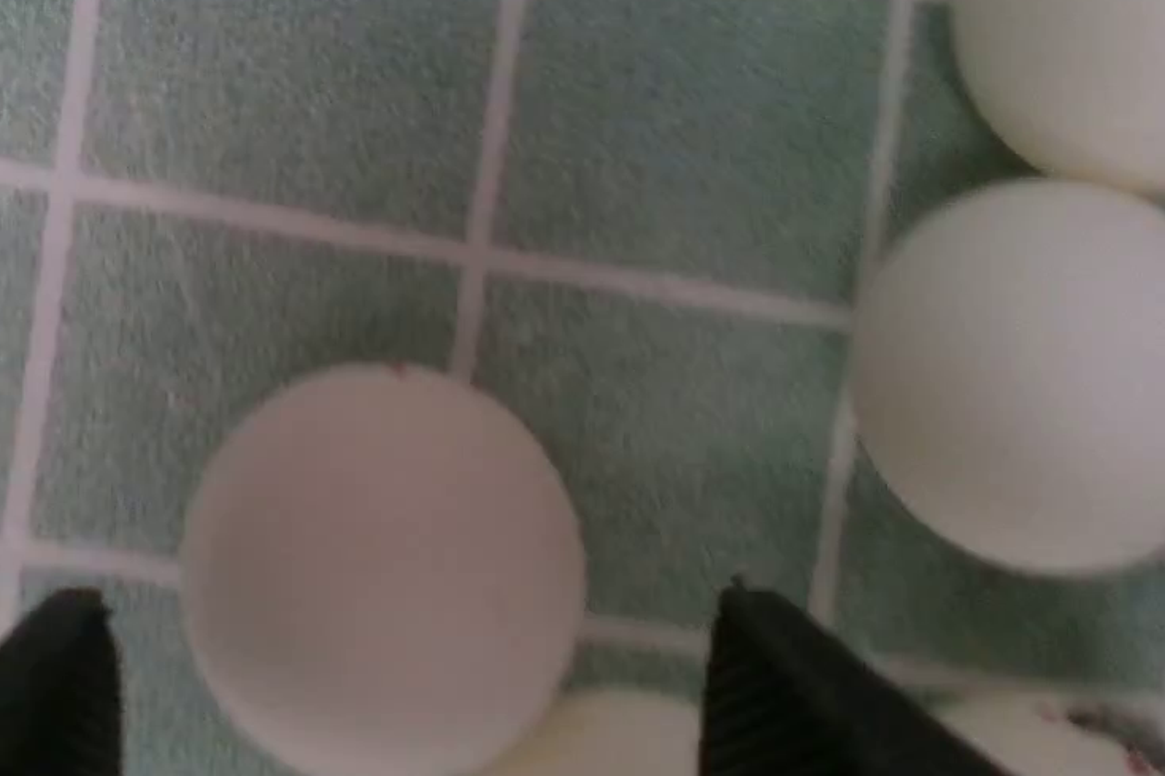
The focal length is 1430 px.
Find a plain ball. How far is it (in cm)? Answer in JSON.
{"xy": [1054, 332], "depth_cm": 14.4}
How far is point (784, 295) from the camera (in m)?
0.168
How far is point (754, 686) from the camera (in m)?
0.104
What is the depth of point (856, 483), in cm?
17.0
